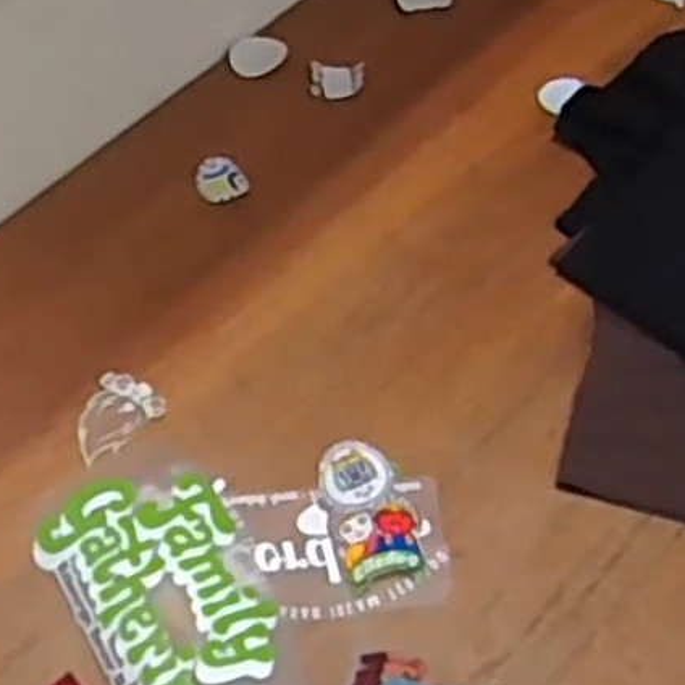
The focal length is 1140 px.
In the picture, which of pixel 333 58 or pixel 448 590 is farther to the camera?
pixel 333 58

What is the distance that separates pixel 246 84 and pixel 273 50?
5.7cm

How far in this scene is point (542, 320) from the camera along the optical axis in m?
0.997

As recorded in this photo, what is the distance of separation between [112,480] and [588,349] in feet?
1.360

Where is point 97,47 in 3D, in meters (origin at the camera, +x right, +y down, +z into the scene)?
(-0.241, -0.290, 1.108)

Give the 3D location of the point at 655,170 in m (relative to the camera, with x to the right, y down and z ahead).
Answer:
(0.300, -0.166, 1.097)

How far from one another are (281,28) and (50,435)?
1.784ft

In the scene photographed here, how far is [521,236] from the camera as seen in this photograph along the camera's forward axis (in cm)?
105.9

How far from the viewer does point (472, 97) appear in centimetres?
117.2

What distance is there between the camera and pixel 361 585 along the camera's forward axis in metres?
0.868

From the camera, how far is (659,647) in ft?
2.766

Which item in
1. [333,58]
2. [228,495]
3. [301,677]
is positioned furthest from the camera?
[333,58]

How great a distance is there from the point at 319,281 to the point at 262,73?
0.996ft

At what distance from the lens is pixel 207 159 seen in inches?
44.26

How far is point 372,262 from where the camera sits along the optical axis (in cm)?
104.0

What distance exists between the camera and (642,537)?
2.918 ft

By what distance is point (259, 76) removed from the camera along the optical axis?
1.211m

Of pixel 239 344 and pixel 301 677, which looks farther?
pixel 239 344

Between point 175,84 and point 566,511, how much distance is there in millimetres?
609

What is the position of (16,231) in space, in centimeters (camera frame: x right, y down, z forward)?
(-31.9, -10.9, 111.0)

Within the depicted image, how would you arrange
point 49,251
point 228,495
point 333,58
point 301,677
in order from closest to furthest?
point 301,677 → point 228,495 → point 49,251 → point 333,58

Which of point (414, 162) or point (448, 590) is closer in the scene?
point (448, 590)

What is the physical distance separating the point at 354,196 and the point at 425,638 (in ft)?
1.439
